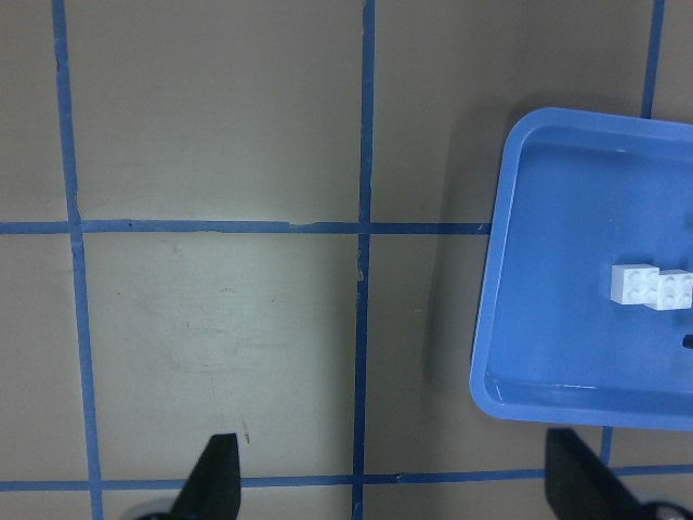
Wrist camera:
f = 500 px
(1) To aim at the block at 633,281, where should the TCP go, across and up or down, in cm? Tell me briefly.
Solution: 23.2 cm to the right and 1.0 cm up.
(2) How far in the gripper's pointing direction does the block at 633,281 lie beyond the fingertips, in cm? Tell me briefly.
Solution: 27.9 cm from the fingertips.
